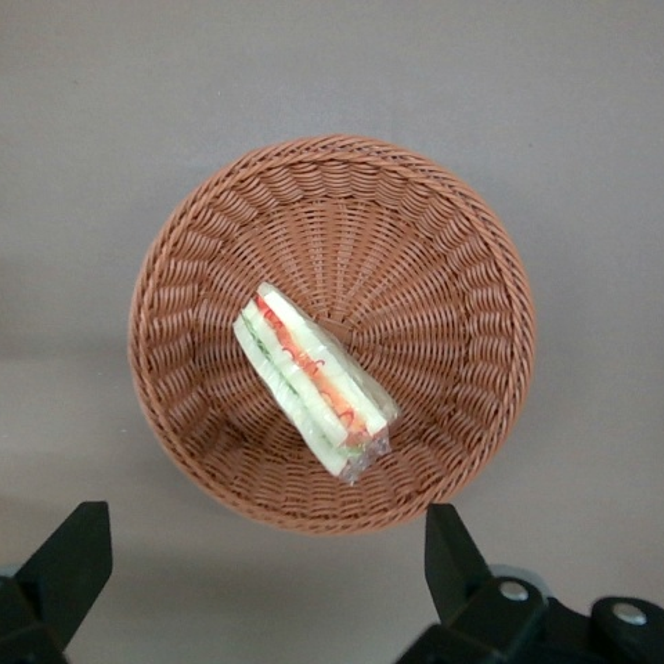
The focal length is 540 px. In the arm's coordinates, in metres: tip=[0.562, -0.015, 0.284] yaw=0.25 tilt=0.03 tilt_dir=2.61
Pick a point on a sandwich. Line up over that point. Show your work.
Sandwich: pixel (311, 381)
Where the gripper would land: (298, 376)
Error right in the image ≈ 0.009 m
Error up in the image ≈ -0.002 m
Image right, in the arm's axes = (cos(yaw), sin(yaw)) = (cos(0.25), sin(0.25)) = (0.969, 0.247)
Image up, in the arm's axes = (-sin(yaw), cos(yaw)) = (-0.247, 0.969)
Move = error right · image right + error up · image up = 0.009 · (0.969, 0.247) + (-0.002) · (-0.247, 0.969) = (0.009, 0.000) m
New position = tip + move = (0.562, -0.015) + (0.009, 0.000) = (0.571, -0.015) m
Distance to move = √(0.009² + 0.000²) = 0.009 m
Already lined up (within 0.02 m)? 0.009 < 0.02, so yes
